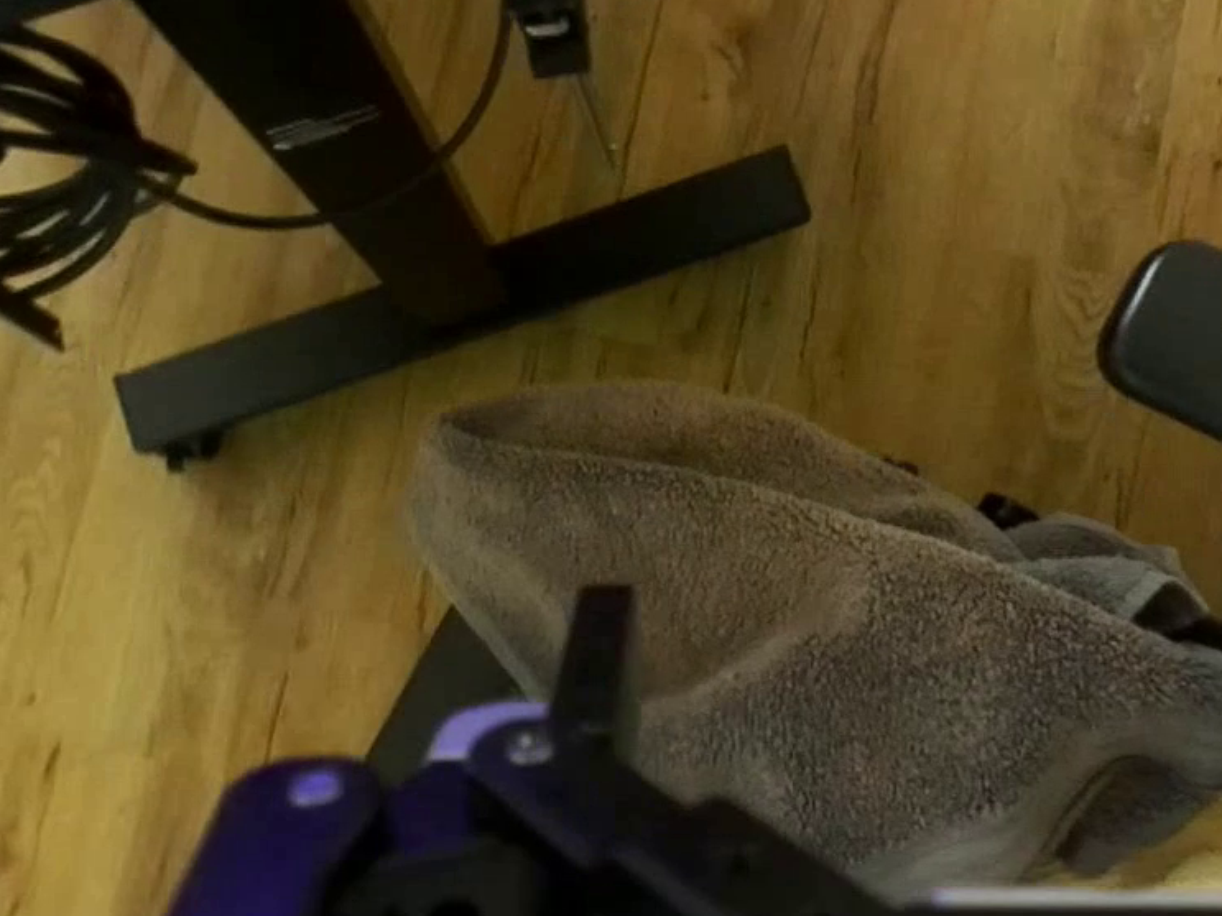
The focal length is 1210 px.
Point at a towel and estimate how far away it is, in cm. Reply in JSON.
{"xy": [911, 678], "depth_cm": 46.0}
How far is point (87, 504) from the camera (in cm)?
105.7
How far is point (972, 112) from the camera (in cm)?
111.8
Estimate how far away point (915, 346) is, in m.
1.089
